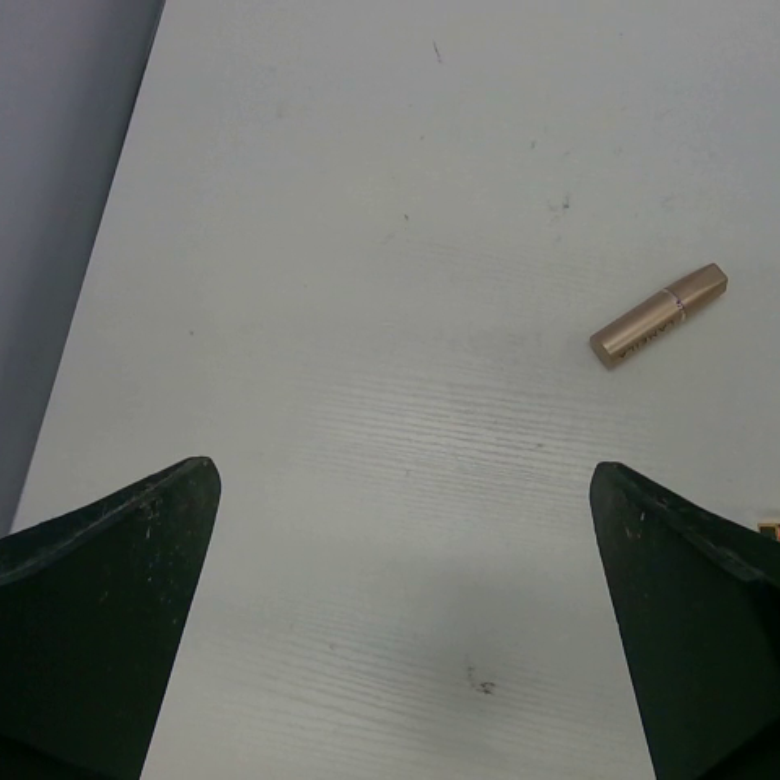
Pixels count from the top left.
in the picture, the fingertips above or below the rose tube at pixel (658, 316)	Below
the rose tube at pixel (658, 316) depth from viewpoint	13 in
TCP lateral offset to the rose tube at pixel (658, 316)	Right 5 in
